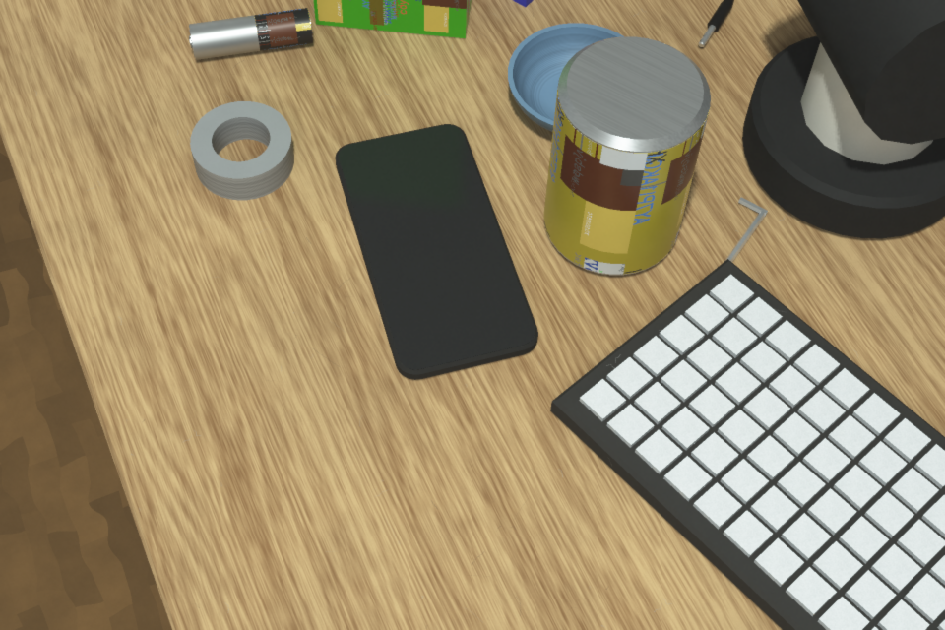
Depth to the point at x=60, y=598, please.
(A) 442.7 cm (B) 95.8 cm (C) 265.8 cm (D) 159.5 cm
-> D
What distance is the phone at x=434, y=252 from the camera at?
(A) 8.8 cm (B) 73.0 cm (C) 36.1 cm (D) 17.8 cm
-> B
Seen from the camera, which is farther off, the point at x=358, y=416 or the battery at x=250, y=33?
(A) the point at x=358, y=416 (B) the battery at x=250, y=33
-> B
